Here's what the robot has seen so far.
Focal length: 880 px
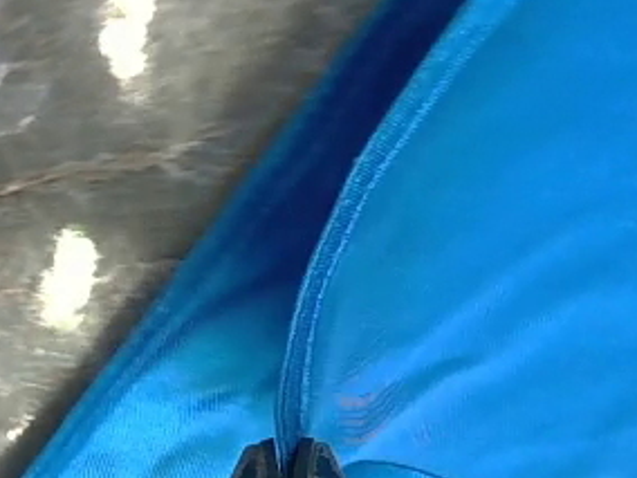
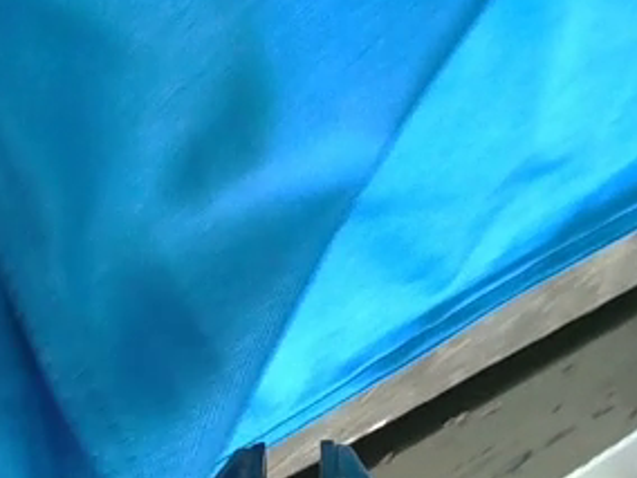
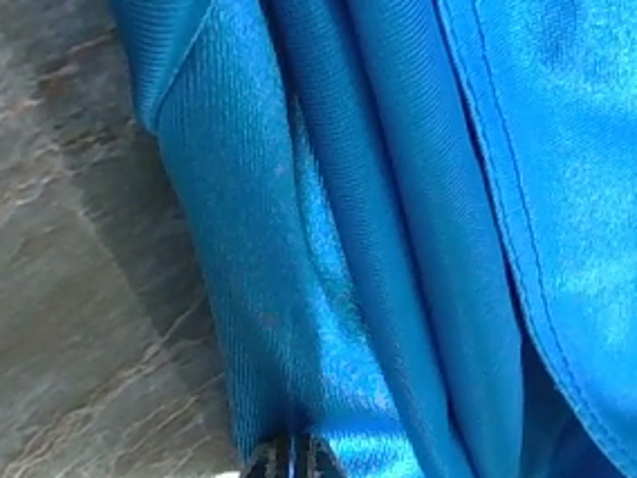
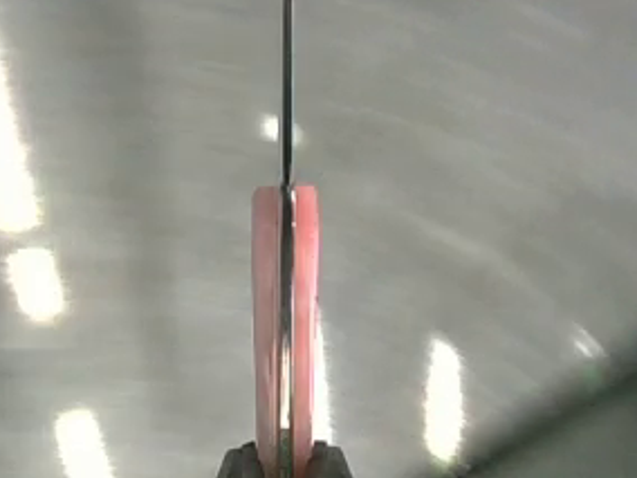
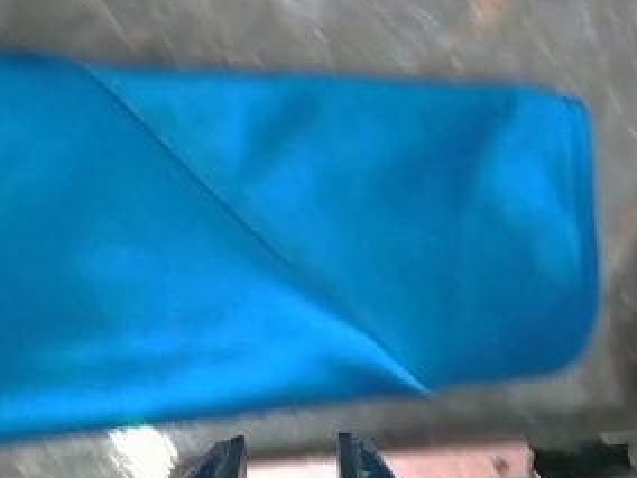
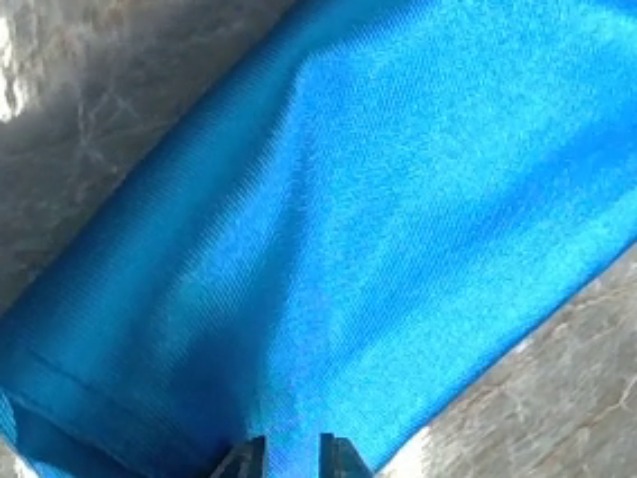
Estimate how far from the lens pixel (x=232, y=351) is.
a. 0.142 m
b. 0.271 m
a. 0.142 m
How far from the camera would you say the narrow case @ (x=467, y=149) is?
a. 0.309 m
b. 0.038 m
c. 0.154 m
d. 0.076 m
c. 0.154 m
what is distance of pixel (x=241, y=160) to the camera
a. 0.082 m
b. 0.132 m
b. 0.132 m
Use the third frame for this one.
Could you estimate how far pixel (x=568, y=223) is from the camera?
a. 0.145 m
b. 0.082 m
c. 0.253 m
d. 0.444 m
a. 0.145 m
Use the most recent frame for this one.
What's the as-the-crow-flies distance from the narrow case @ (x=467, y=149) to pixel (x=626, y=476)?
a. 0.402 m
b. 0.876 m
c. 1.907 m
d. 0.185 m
d. 0.185 m
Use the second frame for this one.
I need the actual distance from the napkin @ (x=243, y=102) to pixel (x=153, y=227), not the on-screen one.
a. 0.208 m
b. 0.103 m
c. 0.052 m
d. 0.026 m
d. 0.026 m
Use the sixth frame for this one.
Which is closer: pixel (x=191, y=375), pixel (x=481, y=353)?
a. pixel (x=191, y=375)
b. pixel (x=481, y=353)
a. pixel (x=191, y=375)
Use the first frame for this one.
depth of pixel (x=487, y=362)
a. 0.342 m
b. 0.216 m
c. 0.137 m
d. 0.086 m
b. 0.216 m
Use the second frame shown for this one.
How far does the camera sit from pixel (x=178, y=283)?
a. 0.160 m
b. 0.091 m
a. 0.160 m
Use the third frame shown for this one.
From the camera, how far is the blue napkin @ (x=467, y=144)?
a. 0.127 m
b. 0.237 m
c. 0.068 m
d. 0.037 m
a. 0.127 m
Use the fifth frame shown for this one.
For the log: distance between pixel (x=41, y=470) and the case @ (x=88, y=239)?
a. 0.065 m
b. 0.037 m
a. 0.065 m
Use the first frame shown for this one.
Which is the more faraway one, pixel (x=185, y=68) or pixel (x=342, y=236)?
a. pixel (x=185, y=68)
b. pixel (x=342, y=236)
b. pixel (x=342, y=236)
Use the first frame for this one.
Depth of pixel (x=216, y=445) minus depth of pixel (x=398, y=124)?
0.026 m
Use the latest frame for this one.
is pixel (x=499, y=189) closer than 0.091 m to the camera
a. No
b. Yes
a. No
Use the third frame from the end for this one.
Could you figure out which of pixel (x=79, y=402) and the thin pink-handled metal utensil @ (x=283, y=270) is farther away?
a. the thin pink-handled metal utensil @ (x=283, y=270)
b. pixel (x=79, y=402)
b. pixel (x=79, y=402)
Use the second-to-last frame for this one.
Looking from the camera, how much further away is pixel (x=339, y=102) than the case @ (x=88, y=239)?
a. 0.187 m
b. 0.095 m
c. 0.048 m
c. 0.048 m
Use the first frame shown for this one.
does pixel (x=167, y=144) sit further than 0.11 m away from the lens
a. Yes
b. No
a. Yes
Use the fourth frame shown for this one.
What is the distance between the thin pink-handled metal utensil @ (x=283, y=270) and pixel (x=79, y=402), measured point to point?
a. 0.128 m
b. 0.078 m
a. 0.128 m
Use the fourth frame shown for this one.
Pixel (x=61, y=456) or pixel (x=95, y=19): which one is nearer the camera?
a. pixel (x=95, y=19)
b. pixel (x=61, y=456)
a. pixel (x=95, y=19)
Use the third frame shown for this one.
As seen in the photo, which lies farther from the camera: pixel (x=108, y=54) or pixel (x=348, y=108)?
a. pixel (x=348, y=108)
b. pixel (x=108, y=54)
a. pixel (x=348, y=108)
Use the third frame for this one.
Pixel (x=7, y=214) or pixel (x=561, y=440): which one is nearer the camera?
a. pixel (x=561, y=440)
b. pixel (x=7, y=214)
b. pixel (x=7, y=214)
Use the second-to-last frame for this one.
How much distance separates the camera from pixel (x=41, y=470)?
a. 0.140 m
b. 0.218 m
b. 0.218 m
